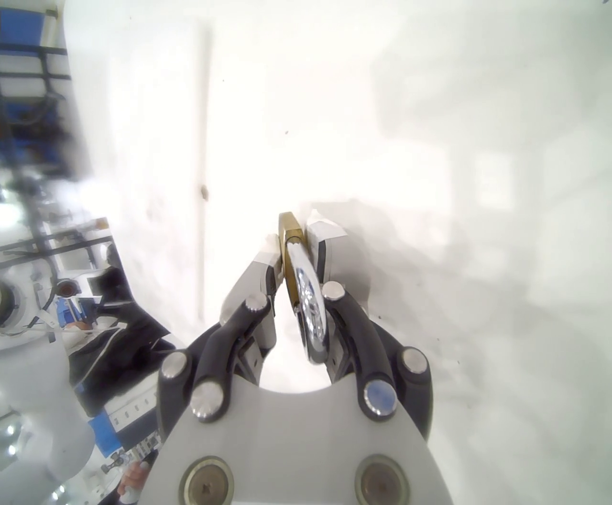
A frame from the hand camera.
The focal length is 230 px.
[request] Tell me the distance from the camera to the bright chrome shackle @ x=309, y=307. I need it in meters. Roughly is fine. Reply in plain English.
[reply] The depth is 0.09 m.
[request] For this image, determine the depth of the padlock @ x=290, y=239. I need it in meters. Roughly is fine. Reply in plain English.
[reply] 0.10 m from the camera.
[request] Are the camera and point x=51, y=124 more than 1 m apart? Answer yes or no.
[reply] Yes.
